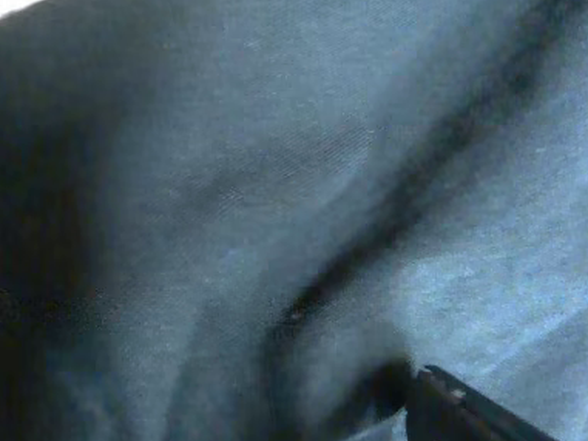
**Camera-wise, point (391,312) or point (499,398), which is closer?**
point (391,312)

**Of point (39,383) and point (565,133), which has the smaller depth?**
point (39,383)

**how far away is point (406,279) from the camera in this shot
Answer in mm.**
107

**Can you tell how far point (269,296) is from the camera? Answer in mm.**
102

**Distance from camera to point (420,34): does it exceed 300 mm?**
no

